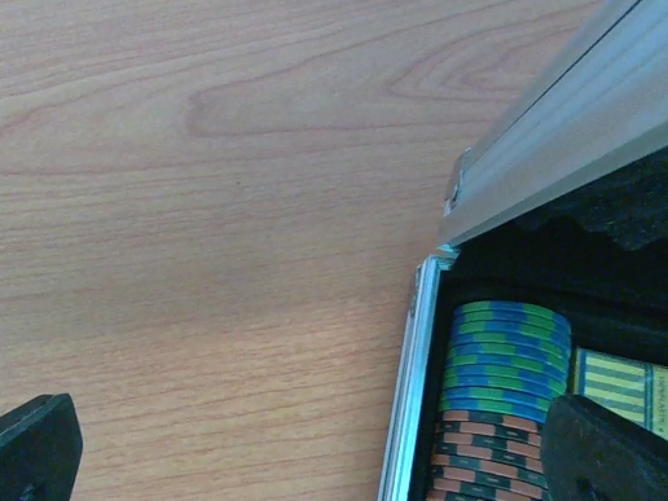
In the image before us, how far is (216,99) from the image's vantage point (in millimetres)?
227

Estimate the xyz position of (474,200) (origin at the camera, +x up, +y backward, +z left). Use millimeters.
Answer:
(14, -140, -38)

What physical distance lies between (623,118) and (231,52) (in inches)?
7.87

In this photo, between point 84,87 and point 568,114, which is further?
point 84,87

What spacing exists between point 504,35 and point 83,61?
0.656 ft

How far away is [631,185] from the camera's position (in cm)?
12.6

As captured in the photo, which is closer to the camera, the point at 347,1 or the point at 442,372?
the point at 442,372

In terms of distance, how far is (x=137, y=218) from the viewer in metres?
0.21

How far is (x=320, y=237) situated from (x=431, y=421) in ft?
0.28

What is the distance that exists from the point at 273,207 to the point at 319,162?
0.03 metres

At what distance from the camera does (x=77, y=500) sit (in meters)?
0.18

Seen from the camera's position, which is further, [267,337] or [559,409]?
[267,337]

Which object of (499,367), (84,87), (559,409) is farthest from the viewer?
(84,87)

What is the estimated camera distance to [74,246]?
0.676 ft

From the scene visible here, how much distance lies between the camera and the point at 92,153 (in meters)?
0.22

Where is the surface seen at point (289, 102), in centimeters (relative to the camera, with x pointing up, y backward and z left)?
(6.7, -22.9, 2.0)

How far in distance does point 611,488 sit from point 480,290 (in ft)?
0.32

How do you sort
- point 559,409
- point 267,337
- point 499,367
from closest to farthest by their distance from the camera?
point 559,409 → point 499,367 → point 267,337

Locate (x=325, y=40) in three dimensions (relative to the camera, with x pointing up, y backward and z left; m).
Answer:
(0.099, -0.238, 0.004)

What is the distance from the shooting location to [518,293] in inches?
6.66

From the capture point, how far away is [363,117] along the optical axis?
0.23 meters

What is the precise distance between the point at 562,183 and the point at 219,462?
6.26 inches

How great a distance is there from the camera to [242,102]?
228 mm
